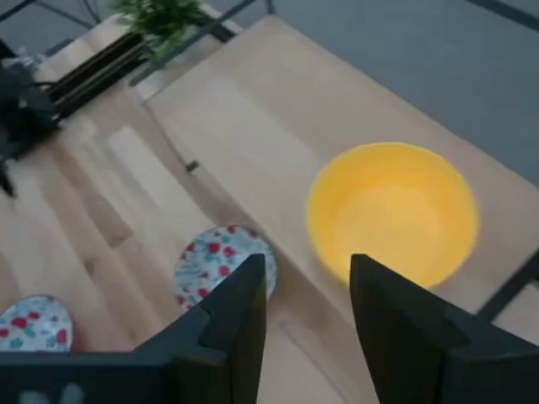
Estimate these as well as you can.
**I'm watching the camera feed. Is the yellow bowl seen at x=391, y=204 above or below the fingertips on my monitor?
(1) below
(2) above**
(2)

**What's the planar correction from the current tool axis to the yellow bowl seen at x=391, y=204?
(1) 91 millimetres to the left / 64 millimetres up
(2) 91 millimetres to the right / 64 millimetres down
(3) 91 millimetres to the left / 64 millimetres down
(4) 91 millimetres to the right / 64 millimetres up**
(2)

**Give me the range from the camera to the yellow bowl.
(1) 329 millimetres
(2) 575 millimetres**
(1)

